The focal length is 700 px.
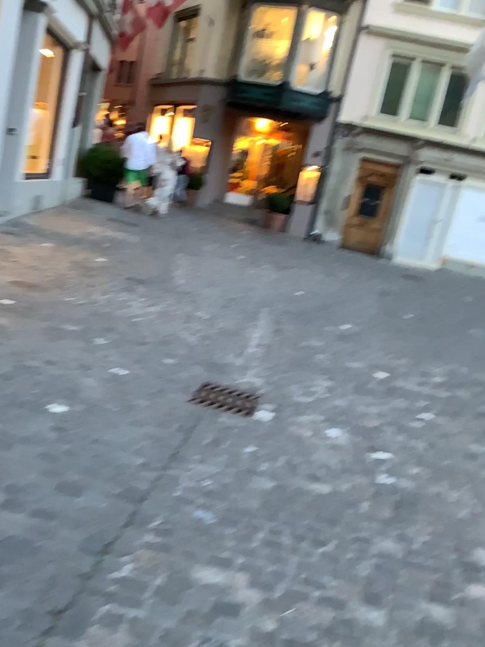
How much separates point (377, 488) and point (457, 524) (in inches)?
15.6

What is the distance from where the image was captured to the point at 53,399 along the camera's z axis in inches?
134

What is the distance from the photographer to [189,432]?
3.43m

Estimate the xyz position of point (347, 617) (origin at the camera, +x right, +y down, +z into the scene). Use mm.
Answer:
(329, 917, 2160)

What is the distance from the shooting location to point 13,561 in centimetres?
208

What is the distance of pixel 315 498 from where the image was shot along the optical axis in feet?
9.77

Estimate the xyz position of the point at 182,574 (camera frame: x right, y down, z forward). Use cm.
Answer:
(-19, 81, 223)

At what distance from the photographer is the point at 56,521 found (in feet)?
7.71

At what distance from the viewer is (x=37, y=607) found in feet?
6.26

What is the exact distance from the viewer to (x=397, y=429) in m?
4.15

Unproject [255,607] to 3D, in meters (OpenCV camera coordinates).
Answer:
(0.04, 0.87, 2.12)

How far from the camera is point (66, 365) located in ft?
12.9

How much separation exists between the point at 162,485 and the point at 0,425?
0.75m

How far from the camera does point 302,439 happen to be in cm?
369
